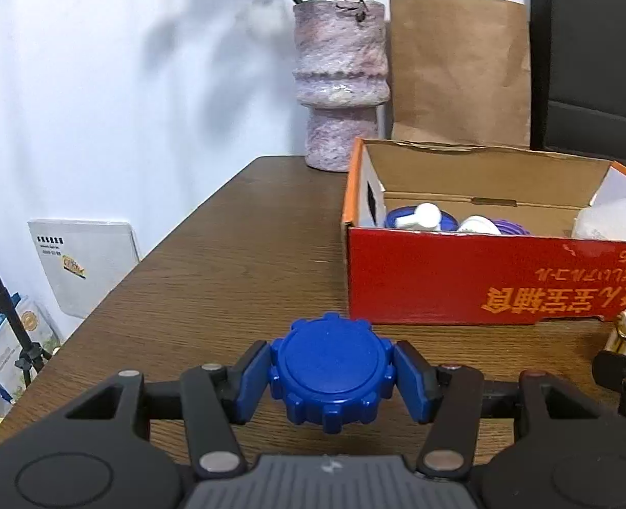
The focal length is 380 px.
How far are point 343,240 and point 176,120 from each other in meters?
0.572

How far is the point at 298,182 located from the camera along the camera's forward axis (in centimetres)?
49.3

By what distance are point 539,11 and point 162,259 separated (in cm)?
57.0

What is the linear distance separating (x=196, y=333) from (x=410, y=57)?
0.461 metres

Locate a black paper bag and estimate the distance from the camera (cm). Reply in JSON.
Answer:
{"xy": [607, 67], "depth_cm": 35.5}

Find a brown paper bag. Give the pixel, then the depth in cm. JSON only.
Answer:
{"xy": [459, 67], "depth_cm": 45.5}

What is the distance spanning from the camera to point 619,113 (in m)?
0.376

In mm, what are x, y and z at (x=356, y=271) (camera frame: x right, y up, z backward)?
(25, -10, -221)

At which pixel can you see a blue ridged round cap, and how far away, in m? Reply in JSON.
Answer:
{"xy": [330, 370], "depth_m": 0.136}

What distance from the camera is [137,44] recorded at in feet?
1.942

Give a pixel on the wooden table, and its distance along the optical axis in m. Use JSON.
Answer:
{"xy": [233, 262], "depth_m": 0.322}

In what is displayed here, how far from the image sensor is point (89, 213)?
0.814 meters

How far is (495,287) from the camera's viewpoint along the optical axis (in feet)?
0.700

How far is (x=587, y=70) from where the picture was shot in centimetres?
36.6

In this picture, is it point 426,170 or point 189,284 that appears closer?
point 189,284

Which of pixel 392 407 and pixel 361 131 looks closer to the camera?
pixel 392 407

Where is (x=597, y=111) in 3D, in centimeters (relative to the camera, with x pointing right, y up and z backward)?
(38.2, 19.7, -38.7)

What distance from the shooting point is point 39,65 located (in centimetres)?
64.5

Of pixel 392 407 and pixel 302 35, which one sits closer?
pixel 392 407

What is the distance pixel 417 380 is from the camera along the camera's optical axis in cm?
11.0

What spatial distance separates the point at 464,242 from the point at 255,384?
13.9cm

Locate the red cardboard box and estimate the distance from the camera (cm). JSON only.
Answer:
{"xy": [515, 283], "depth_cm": 21.0}
